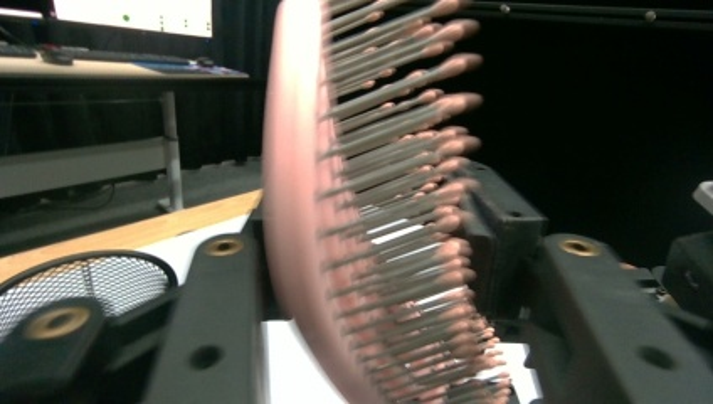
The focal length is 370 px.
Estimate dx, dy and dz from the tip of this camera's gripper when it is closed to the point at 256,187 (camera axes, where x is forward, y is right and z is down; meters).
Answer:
(2.059, -0.605, -0.088)

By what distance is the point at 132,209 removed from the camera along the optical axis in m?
1.804

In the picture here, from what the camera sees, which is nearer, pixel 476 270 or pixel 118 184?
pixel 476 270

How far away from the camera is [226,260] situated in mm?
73

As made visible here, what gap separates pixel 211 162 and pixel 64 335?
244.4 cm

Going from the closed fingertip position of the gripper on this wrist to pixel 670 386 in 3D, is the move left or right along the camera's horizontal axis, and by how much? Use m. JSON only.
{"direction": "right", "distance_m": 0.032}

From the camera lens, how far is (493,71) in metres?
1.005

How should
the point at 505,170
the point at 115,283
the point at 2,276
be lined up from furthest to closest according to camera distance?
the point at 505,170 > the point at 2,276 > the point at 115,283

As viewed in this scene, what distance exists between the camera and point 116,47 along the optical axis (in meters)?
1.507

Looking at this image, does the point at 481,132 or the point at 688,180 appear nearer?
the point at 688,180

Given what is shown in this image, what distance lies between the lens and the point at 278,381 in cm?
27.4

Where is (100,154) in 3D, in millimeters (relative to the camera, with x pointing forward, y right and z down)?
(1495, -1059, -199)

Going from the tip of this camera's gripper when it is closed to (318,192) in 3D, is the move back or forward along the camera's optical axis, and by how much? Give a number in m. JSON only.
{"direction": "back", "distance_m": 0.041}

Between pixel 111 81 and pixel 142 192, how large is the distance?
115.5 cm

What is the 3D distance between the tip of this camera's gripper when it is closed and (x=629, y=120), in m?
0.988

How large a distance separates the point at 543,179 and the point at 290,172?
1062 mm

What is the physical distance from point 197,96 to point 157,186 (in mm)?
560

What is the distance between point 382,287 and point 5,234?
2.028 meters

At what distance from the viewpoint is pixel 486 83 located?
102.4 centimetres

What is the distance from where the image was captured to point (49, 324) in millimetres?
59

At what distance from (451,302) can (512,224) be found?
23mm

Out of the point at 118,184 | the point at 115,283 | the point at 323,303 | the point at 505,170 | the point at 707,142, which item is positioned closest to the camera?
the point at 323,303

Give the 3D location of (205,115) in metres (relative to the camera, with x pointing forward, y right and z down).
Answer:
(2.175, -0.900, -0.519)

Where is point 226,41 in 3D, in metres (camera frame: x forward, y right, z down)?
(2.097, -0.753, -0.929)

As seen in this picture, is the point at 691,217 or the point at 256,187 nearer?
the point at 691,217

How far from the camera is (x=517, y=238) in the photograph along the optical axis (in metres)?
0.086

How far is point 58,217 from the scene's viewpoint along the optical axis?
165.3 cm
